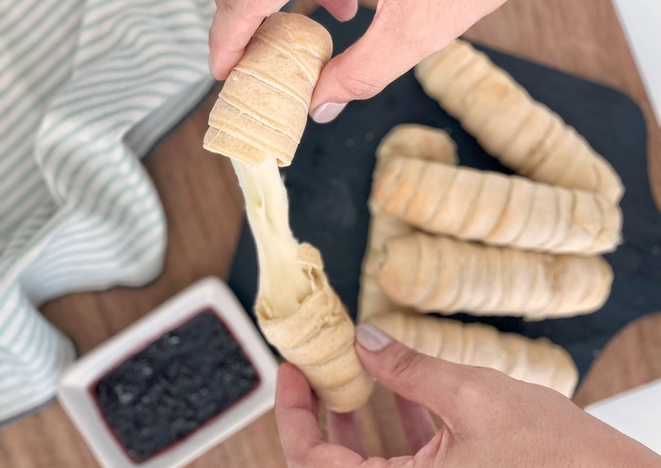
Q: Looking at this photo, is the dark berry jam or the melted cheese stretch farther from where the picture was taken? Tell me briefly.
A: That's the dark berry jam.
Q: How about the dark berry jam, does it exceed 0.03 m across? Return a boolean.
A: true
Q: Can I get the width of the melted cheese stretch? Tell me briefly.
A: It's about 0.014 m across.
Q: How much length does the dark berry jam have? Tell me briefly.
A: That's around 0.072 m.
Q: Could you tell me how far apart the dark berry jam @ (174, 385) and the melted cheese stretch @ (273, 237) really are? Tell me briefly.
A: 0.118 m
